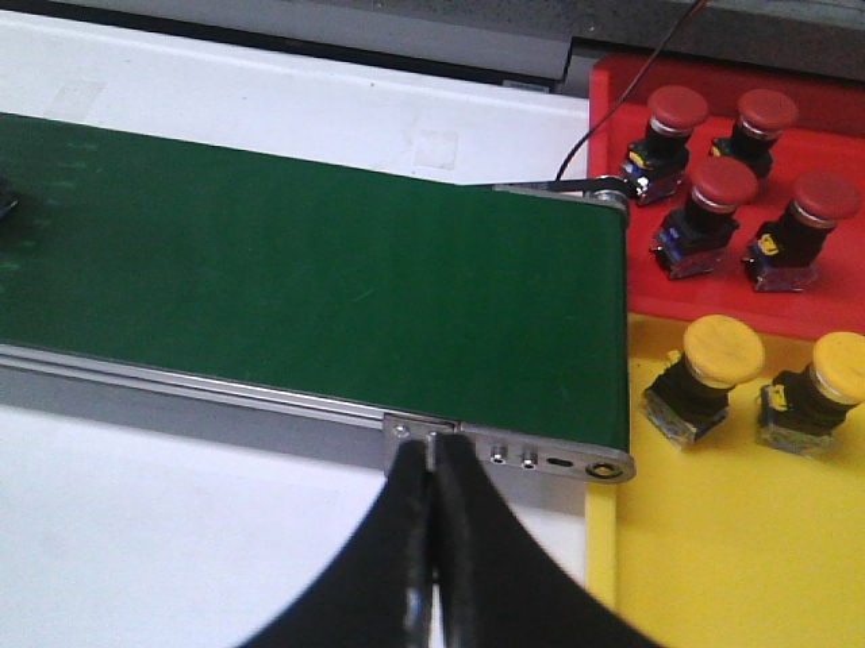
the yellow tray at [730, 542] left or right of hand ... Right.
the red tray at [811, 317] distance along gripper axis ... 28.9 cm.
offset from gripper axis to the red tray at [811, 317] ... Right by 23.9 cm; down by 8.1 cm.
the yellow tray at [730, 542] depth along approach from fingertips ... 17.2 cm.
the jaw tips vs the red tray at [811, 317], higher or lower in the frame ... Lower.
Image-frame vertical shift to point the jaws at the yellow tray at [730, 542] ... Down.
